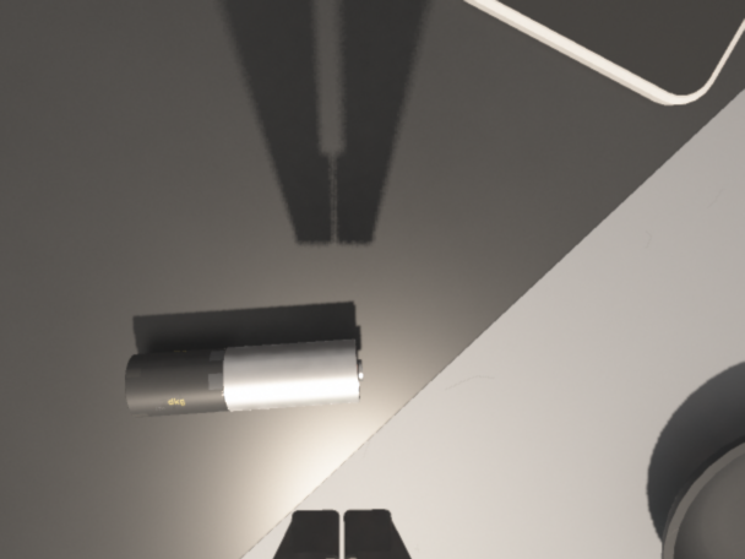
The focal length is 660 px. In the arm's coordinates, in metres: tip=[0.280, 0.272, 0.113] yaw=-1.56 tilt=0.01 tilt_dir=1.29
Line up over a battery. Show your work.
Battery: pixel (243, 378)
Going straight down, the gripper lands at: (342, 400)
Offset right in the picture ≈ -0.027 m
Offset up in the picture ≈ 0.014 m
Picture right, in the arm's axes = (cos(yaw), sin(yaw)) = (cos(-1.56), sin(-1.56)) = (0.011, -1.000)
Picture up, in the arm's axes = (-sin(yaw), cos(yaw)) = (1.000, 0.011)
Move = offset right · picture right + offset up · picture up = -0.027 · (0.011, -1.000) + 0.014 · (1.000, 0.011) = (0.014, 0.027) m
Target = tip + move = (0.280, 0.272) + (0.014, 0.027) = (0.294, 0.299) m
Length of the move = √(0.014² + 0.027²) = 0.030 m
Lined up to begin with (within 0.02 m)? 0.030 ≥ 0.02, so no
